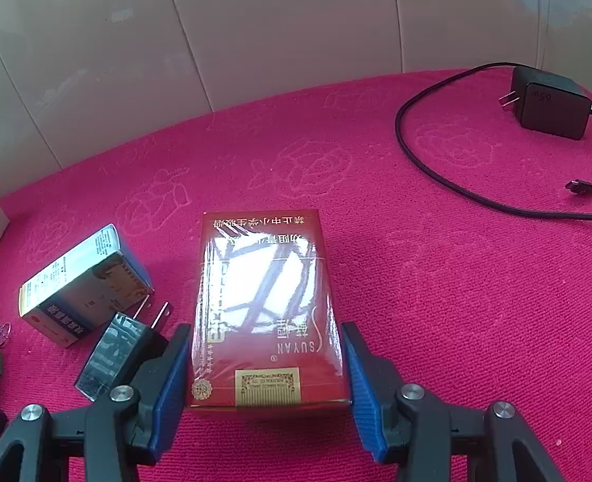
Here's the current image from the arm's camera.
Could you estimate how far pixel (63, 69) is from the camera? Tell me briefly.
Looks like 8.8 in.
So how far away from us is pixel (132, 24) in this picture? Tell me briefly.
Roughly 8.5 in.
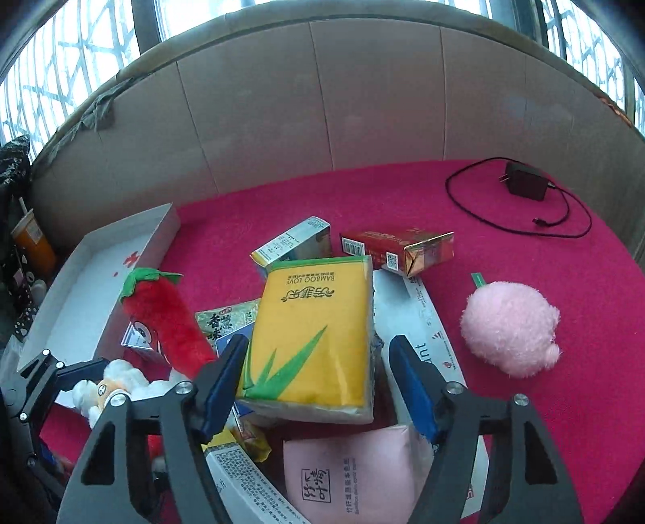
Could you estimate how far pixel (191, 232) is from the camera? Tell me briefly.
Looks like 12.5 in.
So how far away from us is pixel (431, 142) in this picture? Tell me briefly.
Roughly 13.5 in.
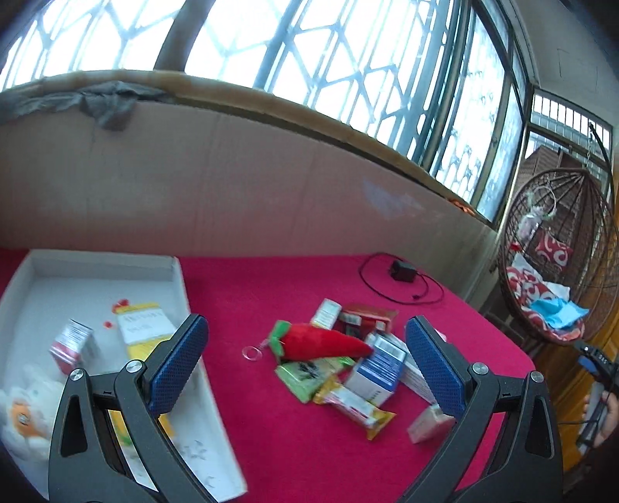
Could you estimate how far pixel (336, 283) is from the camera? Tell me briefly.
Looks like 19.0 in.
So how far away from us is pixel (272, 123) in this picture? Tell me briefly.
Roughly 15.4 in.
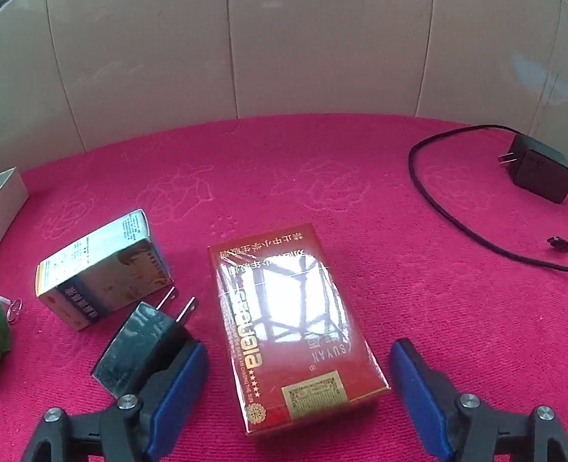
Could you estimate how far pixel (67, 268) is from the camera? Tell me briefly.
Looks like 4.3 in.
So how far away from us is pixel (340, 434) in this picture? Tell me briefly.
Roughly 3.5 in.
